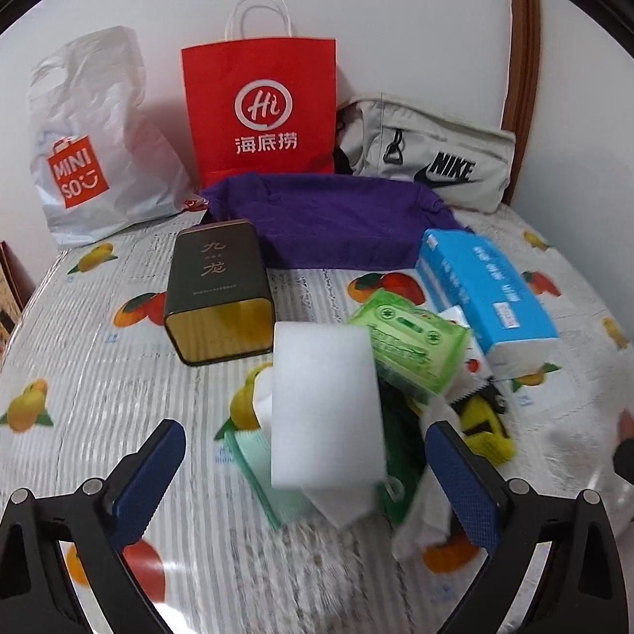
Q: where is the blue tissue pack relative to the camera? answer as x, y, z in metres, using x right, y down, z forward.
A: [0.141, -0.062, 0.237]
